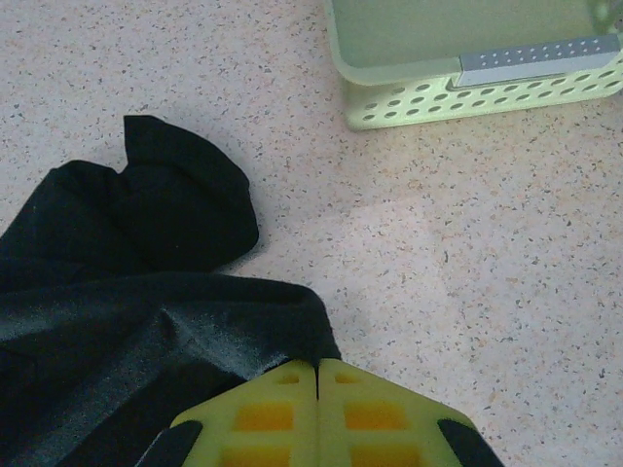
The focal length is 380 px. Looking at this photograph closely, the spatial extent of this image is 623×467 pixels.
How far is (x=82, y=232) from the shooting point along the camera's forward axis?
232 mm

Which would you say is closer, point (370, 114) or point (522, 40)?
point (370, 114)

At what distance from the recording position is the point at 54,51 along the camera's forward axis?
1.029 feet

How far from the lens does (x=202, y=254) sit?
0.250 m

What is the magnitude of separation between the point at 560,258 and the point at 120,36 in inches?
14.80

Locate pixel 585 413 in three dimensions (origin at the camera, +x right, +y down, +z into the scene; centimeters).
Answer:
(16.9, 11.0, 23.4)

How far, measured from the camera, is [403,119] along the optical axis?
0.262m

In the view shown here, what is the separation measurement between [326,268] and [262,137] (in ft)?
0.357

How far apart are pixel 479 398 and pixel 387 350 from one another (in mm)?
64

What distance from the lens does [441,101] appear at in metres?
0.239

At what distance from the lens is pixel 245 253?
0.270 m

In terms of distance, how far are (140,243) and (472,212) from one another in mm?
223

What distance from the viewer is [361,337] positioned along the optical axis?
0.830 feet

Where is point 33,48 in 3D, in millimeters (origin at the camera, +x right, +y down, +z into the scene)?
(-234, -158, 316)

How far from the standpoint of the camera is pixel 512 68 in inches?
7.59

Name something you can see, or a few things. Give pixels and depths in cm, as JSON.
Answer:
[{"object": "pale green basket", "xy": [438, 101], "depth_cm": 24.0}]

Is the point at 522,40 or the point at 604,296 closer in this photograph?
the point at 604,296

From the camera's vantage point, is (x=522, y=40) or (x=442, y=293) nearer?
(x=442, y=293)
